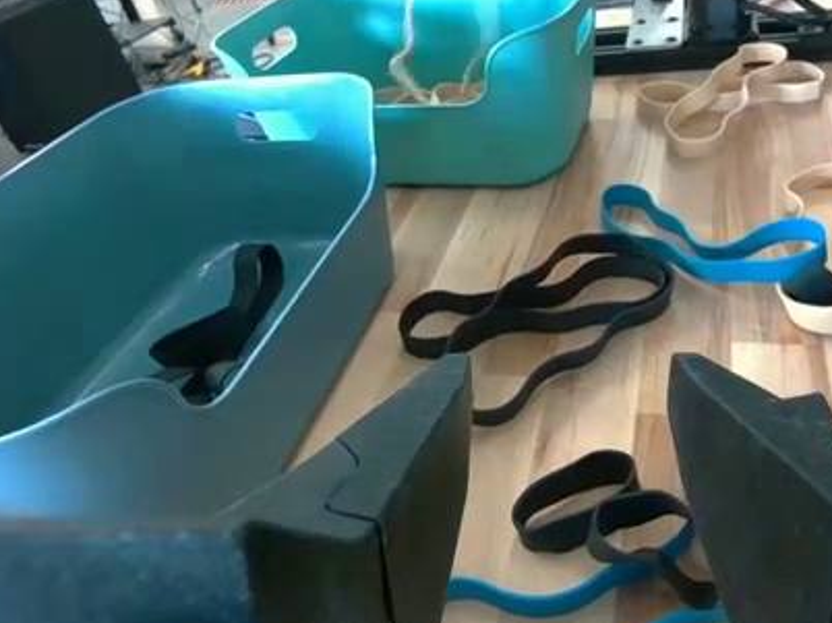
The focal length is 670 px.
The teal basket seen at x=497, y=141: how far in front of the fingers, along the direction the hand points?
approximately 0.366 m
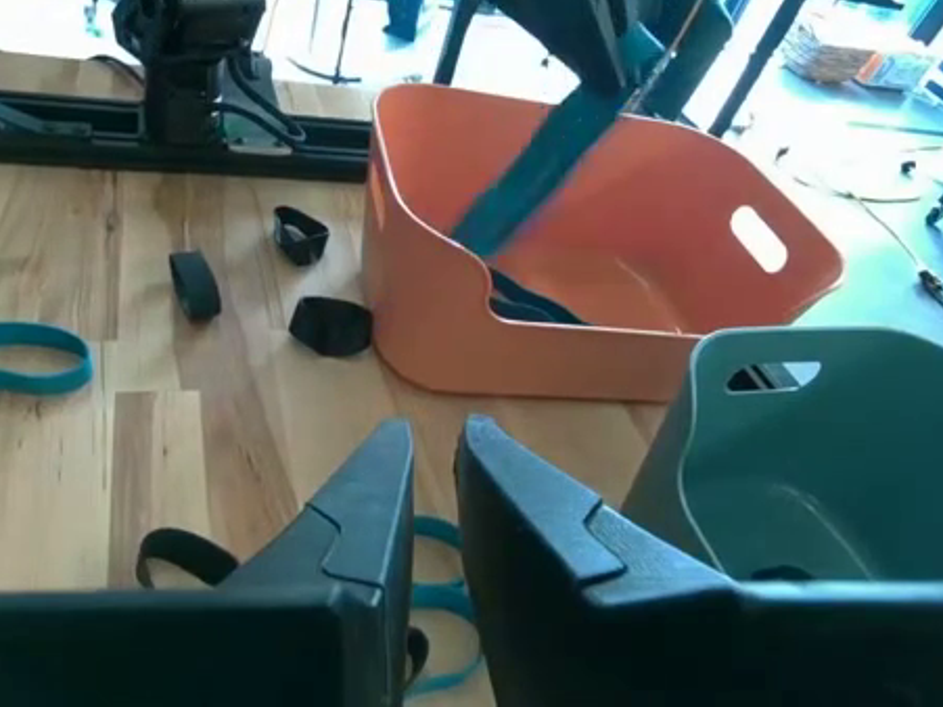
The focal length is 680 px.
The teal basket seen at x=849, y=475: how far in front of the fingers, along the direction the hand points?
approximately 0.233 m
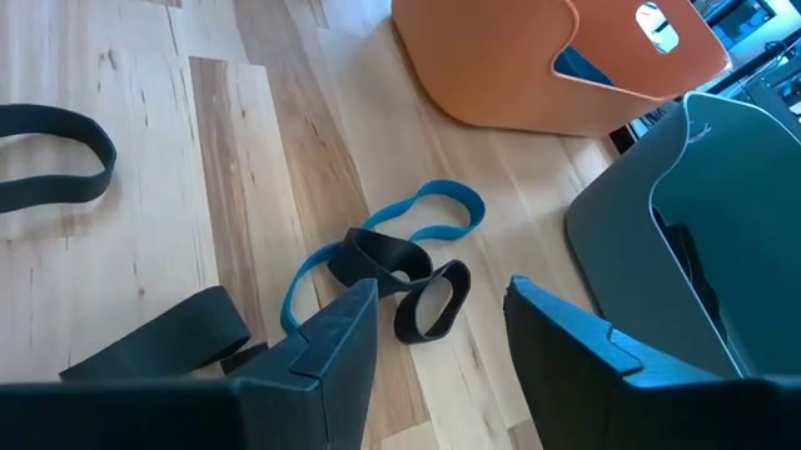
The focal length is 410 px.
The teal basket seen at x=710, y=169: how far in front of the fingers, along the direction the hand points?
approximately 0.254 m
